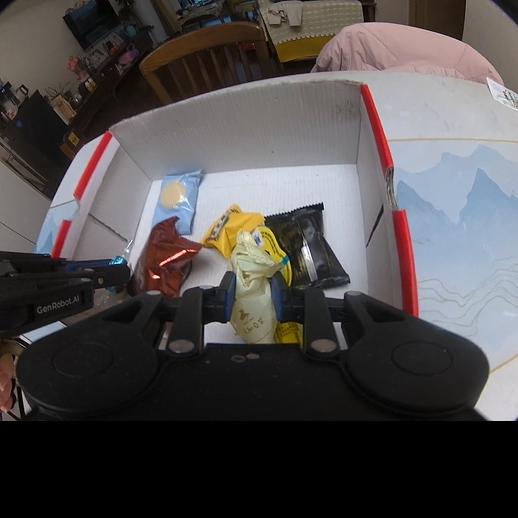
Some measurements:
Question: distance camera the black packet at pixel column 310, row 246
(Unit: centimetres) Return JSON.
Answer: {"result_cm": 19.5}

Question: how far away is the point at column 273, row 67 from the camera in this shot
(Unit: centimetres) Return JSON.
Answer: {"result_cm": 158.1}

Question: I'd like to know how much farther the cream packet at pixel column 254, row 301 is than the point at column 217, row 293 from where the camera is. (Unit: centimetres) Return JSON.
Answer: {"result_cm": 3.3}

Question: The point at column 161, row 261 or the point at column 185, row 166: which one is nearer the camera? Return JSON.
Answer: {"result": "point at column 161, row 261"}

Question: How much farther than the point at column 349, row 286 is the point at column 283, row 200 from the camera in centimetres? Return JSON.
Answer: {"result_cm": 5.9}

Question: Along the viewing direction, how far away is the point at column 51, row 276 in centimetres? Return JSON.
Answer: {"result_cm": 10.7}

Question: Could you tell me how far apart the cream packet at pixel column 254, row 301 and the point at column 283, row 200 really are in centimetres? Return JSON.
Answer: {"result_cm": 14.3}

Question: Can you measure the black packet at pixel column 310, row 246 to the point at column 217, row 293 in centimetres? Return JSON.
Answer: {"result_cm": 11.3}

